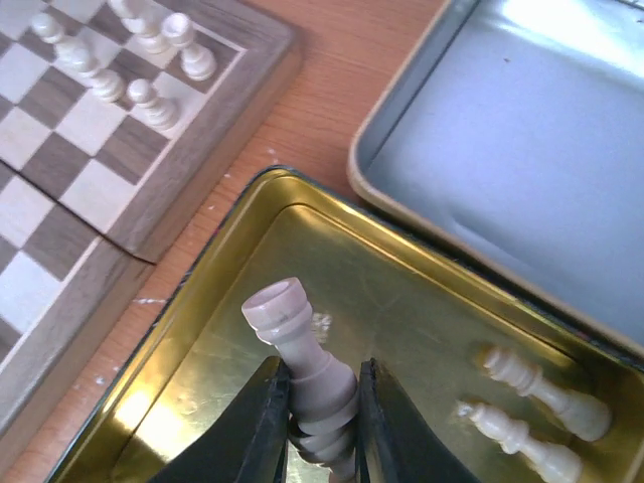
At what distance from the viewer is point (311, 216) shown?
0.205 m

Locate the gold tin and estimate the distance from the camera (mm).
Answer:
[206, 328], 198 mm

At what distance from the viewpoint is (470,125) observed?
20.9 cm

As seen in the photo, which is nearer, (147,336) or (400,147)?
(147,336)

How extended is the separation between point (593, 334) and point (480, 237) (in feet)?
0.231

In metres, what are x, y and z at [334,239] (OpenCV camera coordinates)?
(0.007, 0.000, 0.202)

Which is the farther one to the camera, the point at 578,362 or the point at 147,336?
the point at 578,362

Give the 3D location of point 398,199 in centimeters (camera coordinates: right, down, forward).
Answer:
(4.0, -2.1, 20.4)

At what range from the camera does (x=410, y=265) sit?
0.631 ft

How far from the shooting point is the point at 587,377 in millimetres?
175

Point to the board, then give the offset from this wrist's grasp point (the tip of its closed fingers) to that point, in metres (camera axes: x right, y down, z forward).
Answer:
[101, 191], offset (-0.113, -0.057, 0.102)

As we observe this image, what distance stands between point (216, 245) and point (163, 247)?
0.199 ft

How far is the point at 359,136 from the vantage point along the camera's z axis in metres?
0.155

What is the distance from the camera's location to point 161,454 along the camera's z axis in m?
0.186

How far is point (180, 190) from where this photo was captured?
0.194 metres

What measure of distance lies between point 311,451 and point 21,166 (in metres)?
0.215

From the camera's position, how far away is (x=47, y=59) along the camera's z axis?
0.221 metres

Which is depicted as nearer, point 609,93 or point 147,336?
point 147,336

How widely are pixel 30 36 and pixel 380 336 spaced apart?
0.851ft

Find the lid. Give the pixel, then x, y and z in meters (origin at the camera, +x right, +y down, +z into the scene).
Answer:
[523, 131], at (0.106, -0.057, 0.206)
